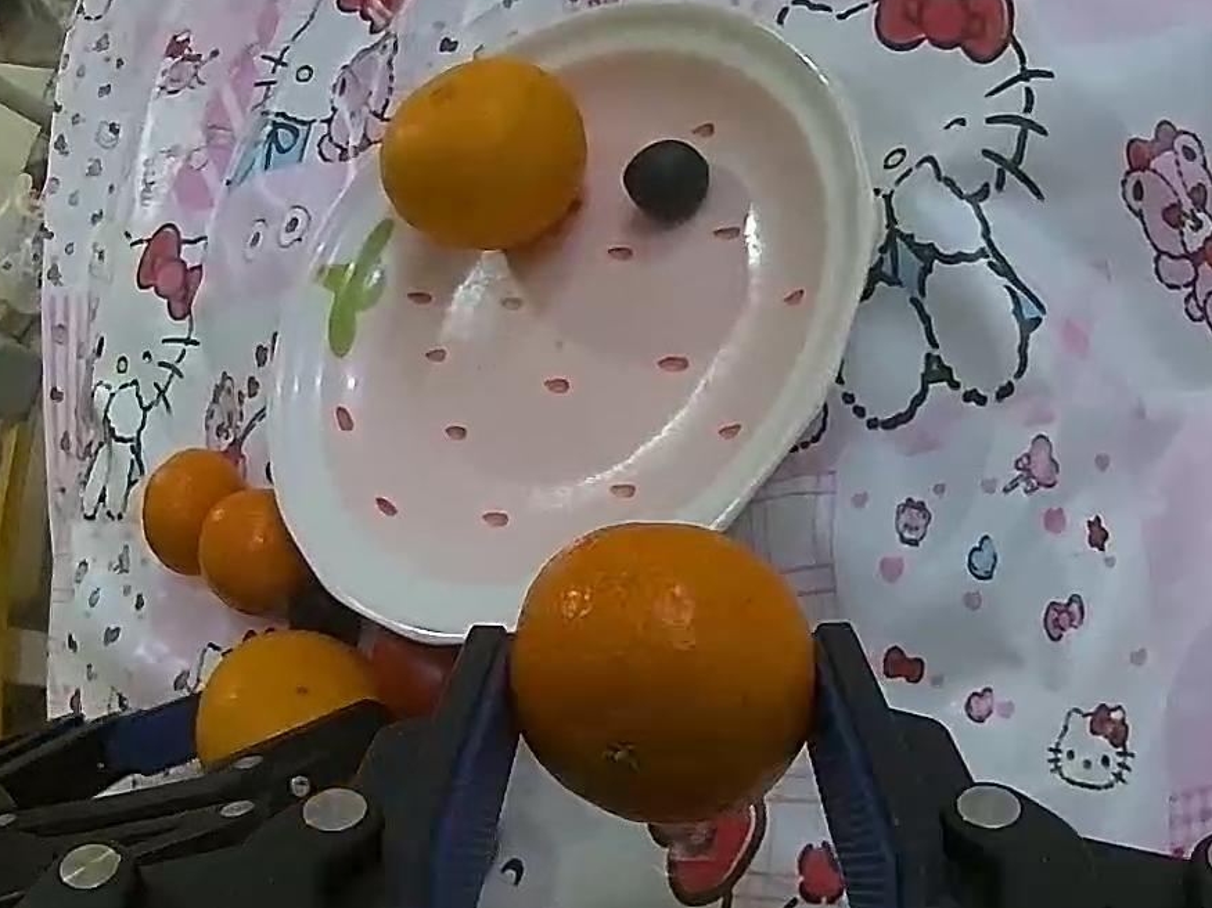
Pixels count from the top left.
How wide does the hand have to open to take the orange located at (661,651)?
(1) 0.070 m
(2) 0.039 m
(2) 0.039 m
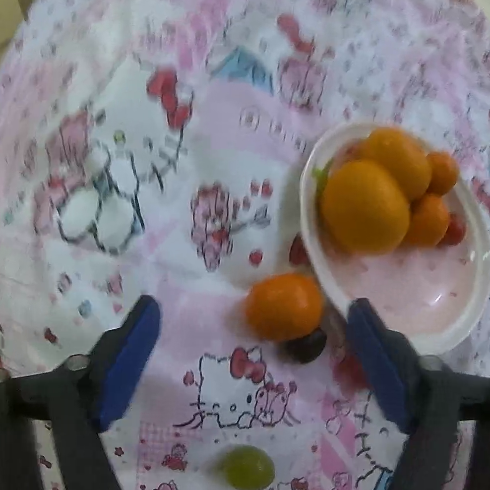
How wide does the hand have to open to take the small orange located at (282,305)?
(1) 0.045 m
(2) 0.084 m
(1) 0.045 m
